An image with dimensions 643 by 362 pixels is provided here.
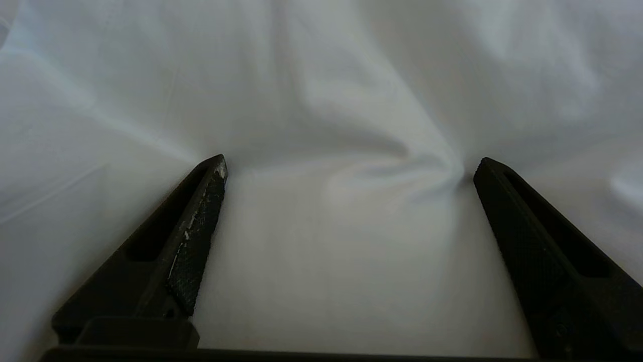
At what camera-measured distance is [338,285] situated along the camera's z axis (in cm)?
11.8

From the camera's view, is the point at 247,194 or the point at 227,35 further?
the point at 227,35

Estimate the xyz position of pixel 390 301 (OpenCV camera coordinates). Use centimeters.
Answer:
(2.5, 4.2, 11.8)

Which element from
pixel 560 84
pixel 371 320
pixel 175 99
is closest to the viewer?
pixel 371 320

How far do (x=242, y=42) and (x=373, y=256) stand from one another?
11.6 cm

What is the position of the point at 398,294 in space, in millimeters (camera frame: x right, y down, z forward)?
(28, 40, 119)

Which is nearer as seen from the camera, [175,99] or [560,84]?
[175,99]

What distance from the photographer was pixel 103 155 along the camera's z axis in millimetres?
126

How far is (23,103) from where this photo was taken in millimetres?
130

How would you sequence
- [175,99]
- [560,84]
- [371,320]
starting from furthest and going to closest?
1. [560,84]
2. [175,99]
3. [371,320]

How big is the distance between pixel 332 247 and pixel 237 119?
0.220ft

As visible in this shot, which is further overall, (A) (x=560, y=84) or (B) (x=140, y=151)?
(A) (x=560, y=84)

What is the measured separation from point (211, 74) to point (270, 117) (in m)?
0.04

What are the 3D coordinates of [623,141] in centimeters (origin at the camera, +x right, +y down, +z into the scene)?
(14.9, -2.2, 16.0)

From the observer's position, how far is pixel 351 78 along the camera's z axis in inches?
6.14

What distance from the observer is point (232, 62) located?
0.496 ft

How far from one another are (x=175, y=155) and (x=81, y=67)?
60 millimetres

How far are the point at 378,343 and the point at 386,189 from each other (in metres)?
0.06

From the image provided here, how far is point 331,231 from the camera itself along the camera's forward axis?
0.12 meters

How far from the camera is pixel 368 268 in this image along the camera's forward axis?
122mm

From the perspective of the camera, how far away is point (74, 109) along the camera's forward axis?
132 millimetres

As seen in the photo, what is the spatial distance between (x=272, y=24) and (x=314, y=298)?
13.2 cm

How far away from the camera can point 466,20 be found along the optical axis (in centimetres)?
18.5
